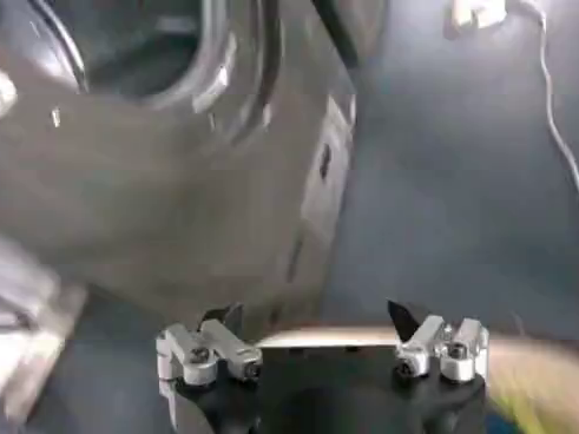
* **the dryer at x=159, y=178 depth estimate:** 43.0 centimeters
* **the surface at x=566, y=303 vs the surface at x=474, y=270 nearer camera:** the surface at x=566, y=303
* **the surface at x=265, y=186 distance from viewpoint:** 57.7 centimeters
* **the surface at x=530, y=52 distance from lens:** 76.6 centimeters
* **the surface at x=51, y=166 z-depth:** 33.7 centimeters
